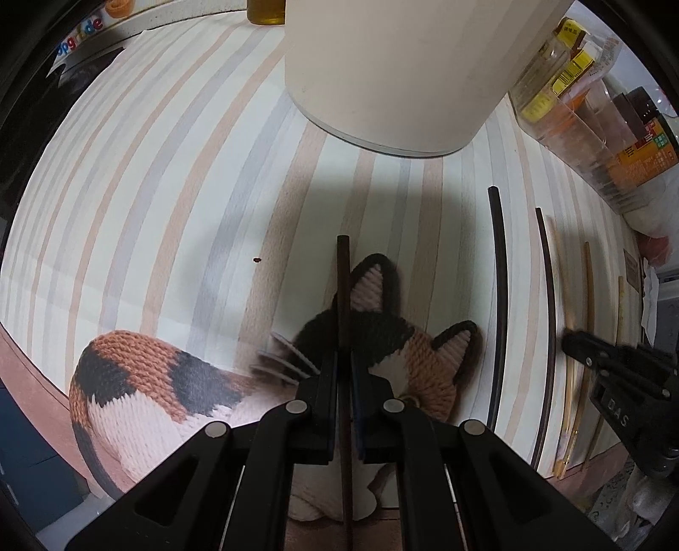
| the spot at 361,182 camera range | 0.147 m |
| depth to the spot at 386,229 | 0.145 m |
| the spot at 376,477 depth from viewpoint | 0.124 m |
| the spot at 395,256 camera depth | 0.143 m |
| distance from the spot at 376,477 to the spot at 386,229 | 0.148 m |
| camera range to the spot at 178,164 | 0.132 m |
| the spot at 128,369 depth value | 0.112 m |
